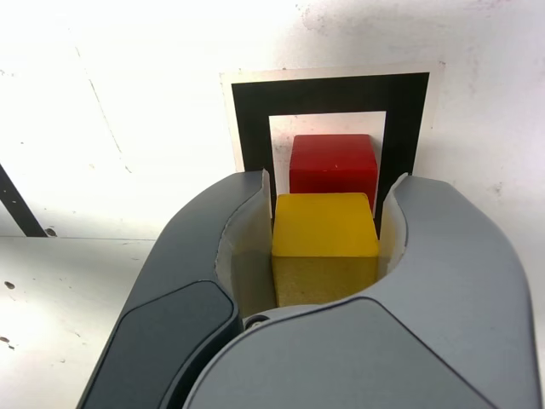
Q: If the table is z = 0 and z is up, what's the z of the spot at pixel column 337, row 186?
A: Its height is 1.6 inches.
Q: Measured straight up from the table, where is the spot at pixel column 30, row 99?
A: It's 0.0 inches up.
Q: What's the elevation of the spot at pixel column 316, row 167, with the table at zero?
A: It's 1.4 inches up.
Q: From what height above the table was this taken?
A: The camera is at 6.8 inches.
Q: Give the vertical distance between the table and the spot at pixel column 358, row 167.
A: It's 1.4 inches up.
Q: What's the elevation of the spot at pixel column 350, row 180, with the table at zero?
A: It's 1.6 inches up.
